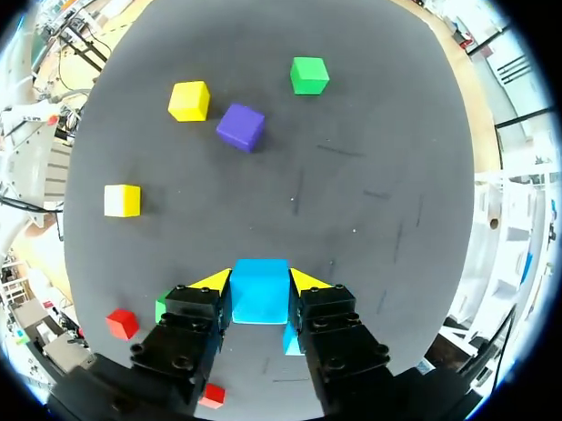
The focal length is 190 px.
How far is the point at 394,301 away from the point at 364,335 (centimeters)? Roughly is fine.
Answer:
~20 centimeters
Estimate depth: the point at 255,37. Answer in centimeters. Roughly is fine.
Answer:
~16 centimeters
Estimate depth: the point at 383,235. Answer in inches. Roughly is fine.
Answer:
~7 inches
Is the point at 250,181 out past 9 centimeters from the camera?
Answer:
yes
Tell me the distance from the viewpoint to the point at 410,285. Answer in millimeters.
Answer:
~198 millimeters
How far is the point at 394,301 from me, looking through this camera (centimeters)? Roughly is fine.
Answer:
~20 centimeters
